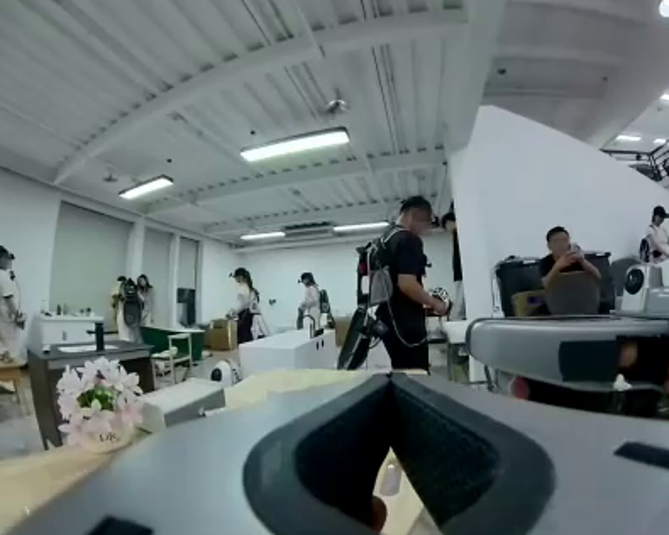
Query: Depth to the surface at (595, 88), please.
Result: The depth is 138.6 in.
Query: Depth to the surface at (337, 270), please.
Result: The depth is 207.1 in.
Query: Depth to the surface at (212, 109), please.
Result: The depth is 87.4 in.
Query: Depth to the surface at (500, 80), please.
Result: The depth is 170.1 in.
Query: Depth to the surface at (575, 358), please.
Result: The depth is 3.1 in.
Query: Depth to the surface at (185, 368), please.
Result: The depth is 130.6 in.
